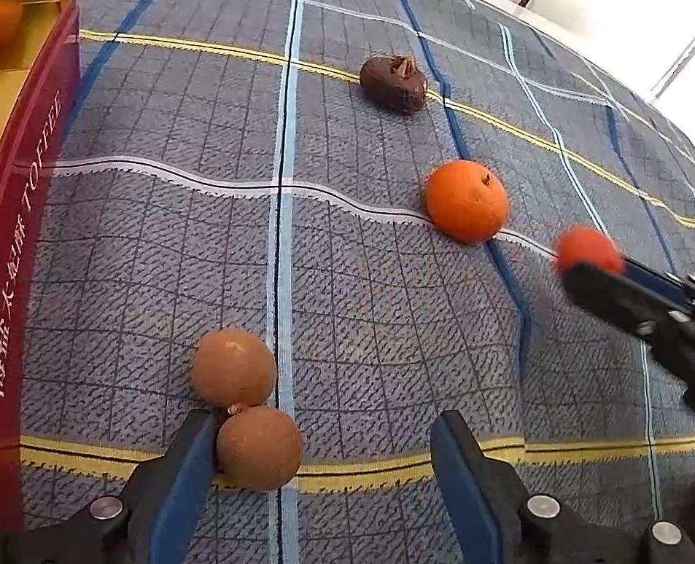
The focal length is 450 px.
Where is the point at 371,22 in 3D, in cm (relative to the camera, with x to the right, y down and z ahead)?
(2.1, -20.3, 30.9)

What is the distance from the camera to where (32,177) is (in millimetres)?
120

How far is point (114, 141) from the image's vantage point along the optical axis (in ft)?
0.54

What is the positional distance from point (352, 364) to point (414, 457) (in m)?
0.04

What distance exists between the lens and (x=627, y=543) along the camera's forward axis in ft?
0.20

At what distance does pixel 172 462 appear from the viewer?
0.09m

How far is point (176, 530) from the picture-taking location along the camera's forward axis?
0.07m

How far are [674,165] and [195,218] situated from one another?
1.858 feet

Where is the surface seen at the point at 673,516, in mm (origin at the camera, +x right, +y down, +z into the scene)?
(172, 118, 164)

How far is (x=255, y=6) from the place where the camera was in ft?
0.88

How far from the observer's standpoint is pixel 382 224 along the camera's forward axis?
18.9 centimetres

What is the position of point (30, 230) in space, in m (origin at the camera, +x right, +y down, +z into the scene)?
(-0.104, -0.019, 0.122)

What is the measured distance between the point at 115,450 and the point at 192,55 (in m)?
0.20

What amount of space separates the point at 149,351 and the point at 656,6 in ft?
3.52

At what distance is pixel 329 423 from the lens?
13.6 centimetres

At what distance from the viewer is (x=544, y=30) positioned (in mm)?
531

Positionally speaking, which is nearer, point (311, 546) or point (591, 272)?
point (311, 546)

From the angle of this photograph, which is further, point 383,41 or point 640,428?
point 383,41

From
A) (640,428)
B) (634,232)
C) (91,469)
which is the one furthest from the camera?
(634,232)

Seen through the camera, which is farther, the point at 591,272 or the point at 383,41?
the point at 383,41

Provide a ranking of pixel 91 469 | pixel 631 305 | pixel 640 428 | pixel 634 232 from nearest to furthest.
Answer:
pixel 91 469 < pixel 631 305 < pixel 640 428 < pixel 634 232

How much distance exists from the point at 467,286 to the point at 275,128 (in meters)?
0.11

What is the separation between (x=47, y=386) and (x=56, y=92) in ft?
0.37
